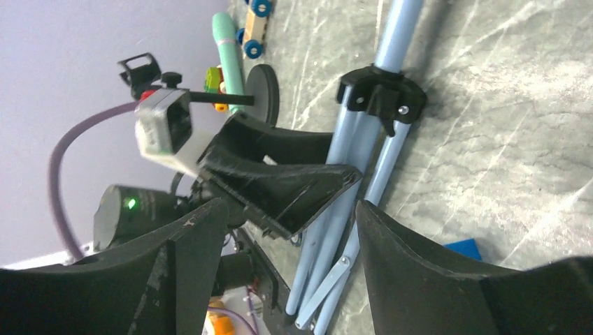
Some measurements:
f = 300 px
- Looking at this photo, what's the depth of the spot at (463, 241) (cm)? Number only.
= 19.2
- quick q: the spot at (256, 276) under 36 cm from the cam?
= no
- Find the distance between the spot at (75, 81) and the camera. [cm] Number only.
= 60.1
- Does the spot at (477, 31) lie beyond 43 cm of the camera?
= no
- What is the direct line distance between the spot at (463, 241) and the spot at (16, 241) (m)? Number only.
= 0.831
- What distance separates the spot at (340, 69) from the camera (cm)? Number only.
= 30.8
